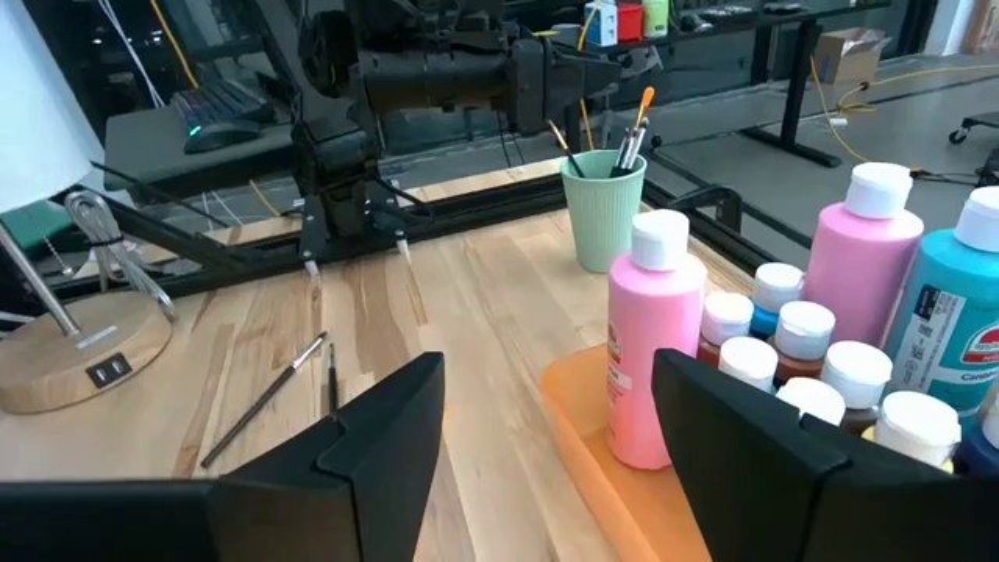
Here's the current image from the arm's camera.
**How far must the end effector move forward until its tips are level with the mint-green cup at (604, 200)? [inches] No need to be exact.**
Close to 15 in.

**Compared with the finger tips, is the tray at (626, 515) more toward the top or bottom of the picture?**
The tray at (626, 515) is closer to the bottom edge than the finger tips.

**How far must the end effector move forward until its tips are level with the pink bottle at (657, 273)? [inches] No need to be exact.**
Close to 5 in.

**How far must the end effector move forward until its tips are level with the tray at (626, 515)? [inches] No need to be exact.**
Close to 3 in.

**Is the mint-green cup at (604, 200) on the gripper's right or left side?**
Confirmed: right.

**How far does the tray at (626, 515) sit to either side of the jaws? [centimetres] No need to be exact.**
4 cm right.

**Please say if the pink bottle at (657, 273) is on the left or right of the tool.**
Right!

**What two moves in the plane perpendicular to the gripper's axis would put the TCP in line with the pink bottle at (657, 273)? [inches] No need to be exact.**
You'd move 2 in right and 1 in down.

